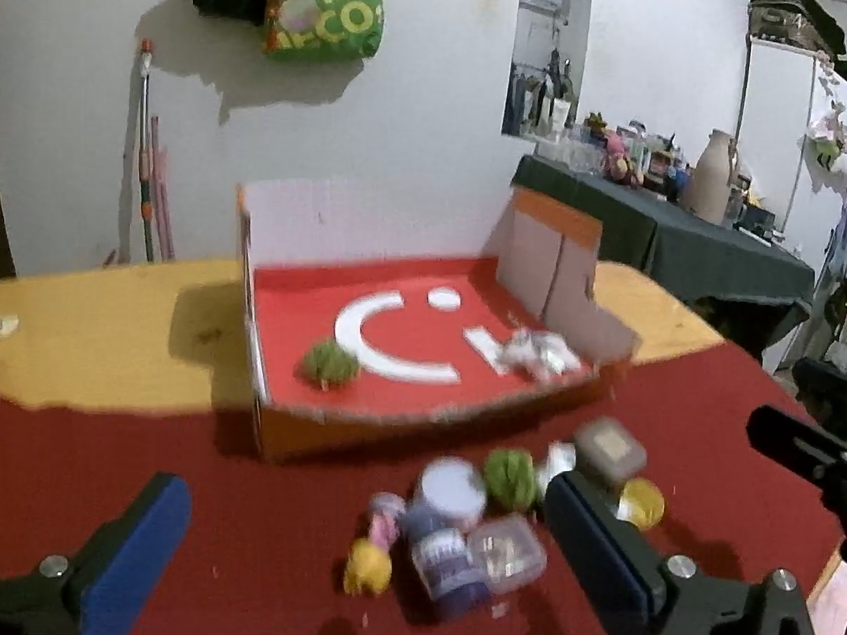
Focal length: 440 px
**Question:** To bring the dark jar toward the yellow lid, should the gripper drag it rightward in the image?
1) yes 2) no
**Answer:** 1)

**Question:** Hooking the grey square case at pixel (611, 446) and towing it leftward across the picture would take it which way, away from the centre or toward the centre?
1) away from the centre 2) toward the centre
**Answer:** 2)

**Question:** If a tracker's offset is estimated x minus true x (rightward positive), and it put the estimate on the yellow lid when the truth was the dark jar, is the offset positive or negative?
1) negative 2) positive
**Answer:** 2)

